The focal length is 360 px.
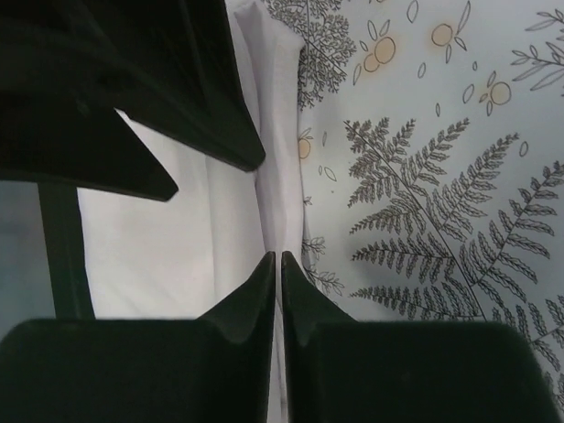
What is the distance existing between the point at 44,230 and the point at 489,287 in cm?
49.1

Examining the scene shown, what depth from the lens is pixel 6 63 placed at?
7.0cm

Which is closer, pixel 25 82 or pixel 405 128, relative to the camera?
pixel 25 82

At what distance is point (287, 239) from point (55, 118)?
120mm

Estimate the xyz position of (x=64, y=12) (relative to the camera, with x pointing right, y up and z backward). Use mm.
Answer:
(-47, 43, -77)

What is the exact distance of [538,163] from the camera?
0.124 meters

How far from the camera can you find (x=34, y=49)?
6.9 centimetres

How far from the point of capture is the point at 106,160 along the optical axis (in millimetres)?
159

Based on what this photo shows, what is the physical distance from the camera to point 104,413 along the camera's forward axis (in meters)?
0.029

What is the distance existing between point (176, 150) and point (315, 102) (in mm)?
106

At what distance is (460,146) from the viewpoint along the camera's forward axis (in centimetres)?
14.0

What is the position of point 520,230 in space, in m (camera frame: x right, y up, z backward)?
(0.086, -0.007, -0.128)

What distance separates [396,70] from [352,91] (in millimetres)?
22

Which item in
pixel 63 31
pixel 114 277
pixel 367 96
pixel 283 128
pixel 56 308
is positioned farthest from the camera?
pixel 56 308

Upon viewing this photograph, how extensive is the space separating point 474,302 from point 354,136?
0.087m

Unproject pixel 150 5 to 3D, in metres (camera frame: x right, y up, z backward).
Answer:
(-0.040, 0.064, -0.110)

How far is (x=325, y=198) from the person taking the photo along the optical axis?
181 millimetres

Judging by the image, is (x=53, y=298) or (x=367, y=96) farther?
(x=53, y=298)

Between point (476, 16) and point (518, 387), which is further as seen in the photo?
point (476, 16)

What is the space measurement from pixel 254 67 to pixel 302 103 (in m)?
0.042

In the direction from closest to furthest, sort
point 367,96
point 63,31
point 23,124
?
point 63,31, point 23,124, point 367,96

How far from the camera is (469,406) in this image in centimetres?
2.9

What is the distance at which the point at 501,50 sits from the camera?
0.130 metres
